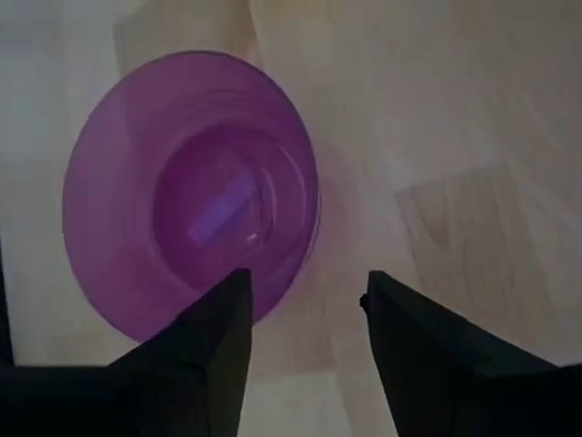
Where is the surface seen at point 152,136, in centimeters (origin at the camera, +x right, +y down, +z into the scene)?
(-6.8, -4.0, 18.9)

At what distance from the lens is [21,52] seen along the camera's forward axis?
10.27 inches

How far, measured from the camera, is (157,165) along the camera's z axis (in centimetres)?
19.3

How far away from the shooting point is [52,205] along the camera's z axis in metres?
0.238

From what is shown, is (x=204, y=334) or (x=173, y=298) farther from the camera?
(x=173, y=298)

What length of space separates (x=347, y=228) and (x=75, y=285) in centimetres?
16.5

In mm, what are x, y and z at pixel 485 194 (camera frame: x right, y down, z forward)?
(77, -9, 160)

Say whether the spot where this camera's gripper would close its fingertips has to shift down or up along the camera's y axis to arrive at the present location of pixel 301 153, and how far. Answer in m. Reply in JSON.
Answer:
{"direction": "up", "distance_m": 0.048}

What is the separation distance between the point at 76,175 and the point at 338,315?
135 mm

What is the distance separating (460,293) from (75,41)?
10.36 inches

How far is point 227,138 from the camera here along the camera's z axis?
189mm

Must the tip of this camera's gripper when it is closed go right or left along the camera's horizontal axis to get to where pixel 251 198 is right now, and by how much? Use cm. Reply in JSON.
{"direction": "left", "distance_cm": 2.3}

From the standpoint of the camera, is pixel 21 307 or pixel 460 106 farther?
pixel 21 307

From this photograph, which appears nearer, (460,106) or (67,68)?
(460,106)

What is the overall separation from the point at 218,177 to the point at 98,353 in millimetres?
125

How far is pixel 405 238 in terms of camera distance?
168 mm

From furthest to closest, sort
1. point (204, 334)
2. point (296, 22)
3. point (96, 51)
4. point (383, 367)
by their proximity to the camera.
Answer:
point (96, 51) > point (296, 22) > point (383, 367) > point (204, 334)

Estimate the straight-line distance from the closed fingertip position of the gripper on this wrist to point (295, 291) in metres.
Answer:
0.074

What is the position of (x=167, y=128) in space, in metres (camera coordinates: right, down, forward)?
(-0.060, -0.044, 0.189)

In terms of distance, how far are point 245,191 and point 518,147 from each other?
0.115m

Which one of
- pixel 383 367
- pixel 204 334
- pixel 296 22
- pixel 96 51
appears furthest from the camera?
pixel 96 51

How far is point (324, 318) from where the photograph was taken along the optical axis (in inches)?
6.95

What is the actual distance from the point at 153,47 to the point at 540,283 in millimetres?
222

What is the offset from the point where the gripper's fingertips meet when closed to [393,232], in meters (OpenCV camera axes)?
(0.039, -0.013, 0.060)

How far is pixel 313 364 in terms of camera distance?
0.177 m

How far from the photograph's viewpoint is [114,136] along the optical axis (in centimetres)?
18.4

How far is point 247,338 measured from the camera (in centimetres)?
9.0
